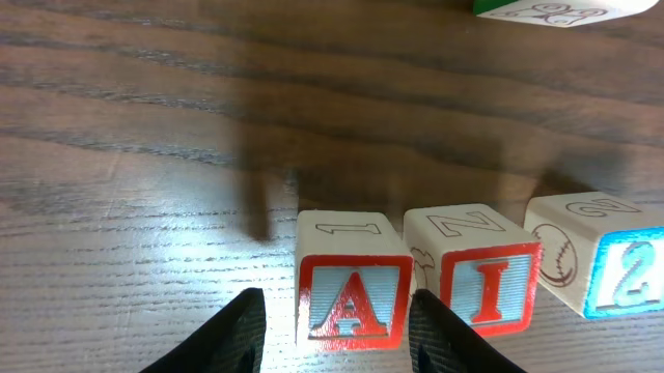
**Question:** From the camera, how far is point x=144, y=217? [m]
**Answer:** 0.104m

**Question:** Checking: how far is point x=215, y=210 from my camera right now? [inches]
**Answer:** 4.2in

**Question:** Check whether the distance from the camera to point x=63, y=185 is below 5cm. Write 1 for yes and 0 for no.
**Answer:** 0

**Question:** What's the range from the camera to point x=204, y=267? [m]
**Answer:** 0.112m

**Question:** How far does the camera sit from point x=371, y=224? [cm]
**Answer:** 10.3cm

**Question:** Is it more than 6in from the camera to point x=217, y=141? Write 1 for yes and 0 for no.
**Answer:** 0

